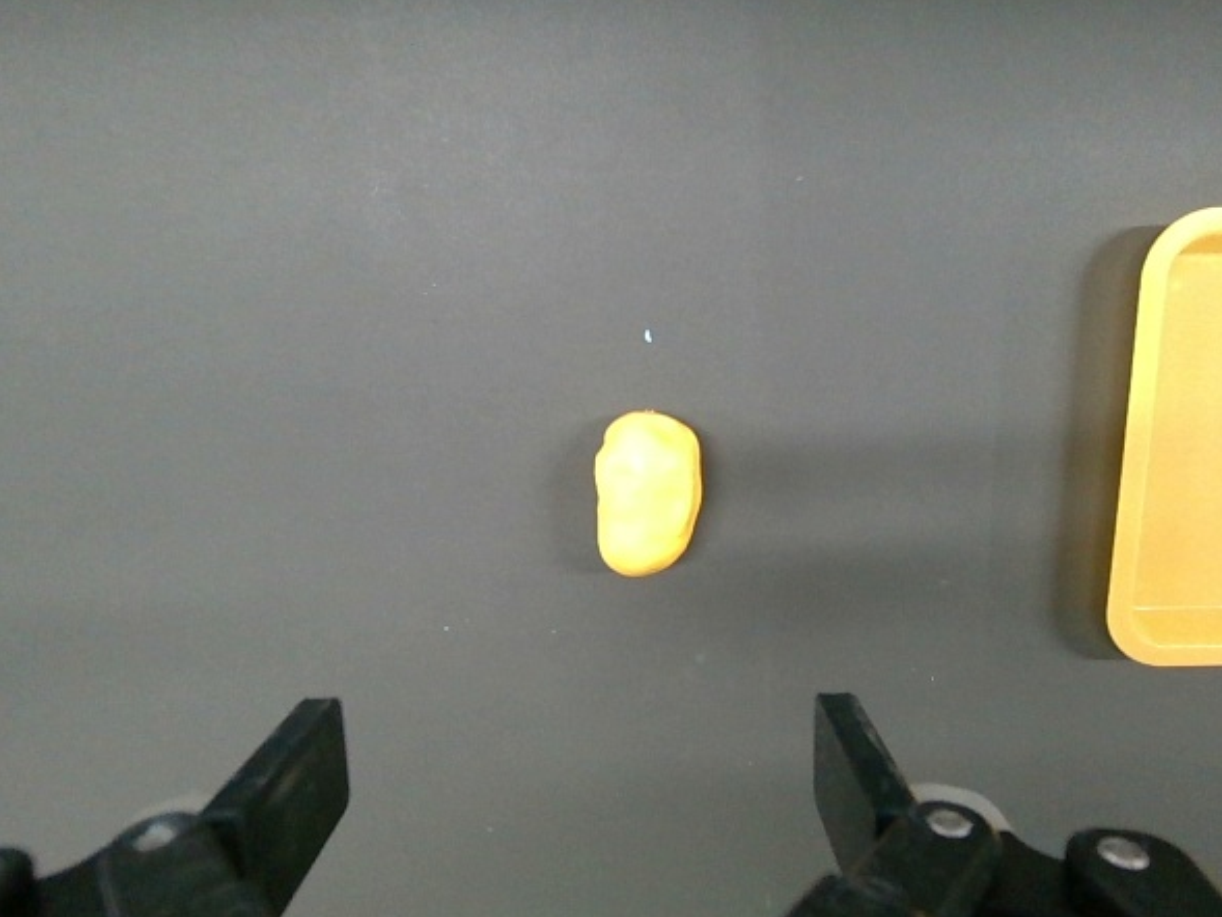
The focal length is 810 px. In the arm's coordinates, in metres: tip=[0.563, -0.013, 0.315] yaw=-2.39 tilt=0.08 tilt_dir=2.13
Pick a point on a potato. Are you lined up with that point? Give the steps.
Potato: at (646, 492)
Going straight down, the gripper lands at: (621, 478)
Offset right in the picture ~ 0.013 m
Offset up in the picture ~ -0.008 m
Picture right, in the arm's axes = (cos(yaw), sin(yaw)) = (cos(-2.39), sin(-2.39)) = (-0.731, -0.683)
Picture up, in the arm's axes = (-sin(yaw), cos(yaw)) = (0.683, -0.731)
Move = offset right * picture right + offset up * picture up = 0.013 * (-0.731, -0.683) + (-0.008) * (0.683, -0.731) = (-0.015, -0.003) m
Target = tip + move = (0.563, -0.013) + (-0.015, -0.003) = (0.548, -0.016) m
Distance to move = sqrt((-0.015)**2 + (-0.003)**2) = 0.015 m
Lined up (within 0.02 m)? 0.015 < 0.02, so yes
